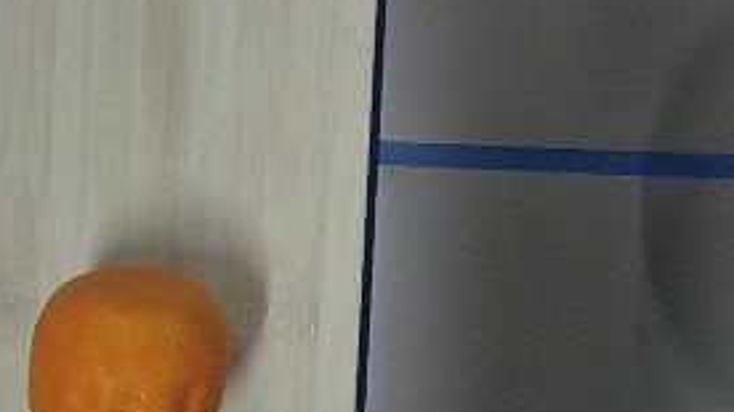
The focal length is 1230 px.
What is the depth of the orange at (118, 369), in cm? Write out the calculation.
Physical span ~ 7.0 cm
Edge pixels: (30, 369), (227, 369)
Span in the image = 227 - 30 = 197 px
Distance = focal length * physical span / span in the image = 1230 * 7.0 / 197 = 43.7 cm
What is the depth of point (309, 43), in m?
0.485
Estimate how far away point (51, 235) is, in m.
0.495
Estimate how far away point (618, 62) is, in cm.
49.7
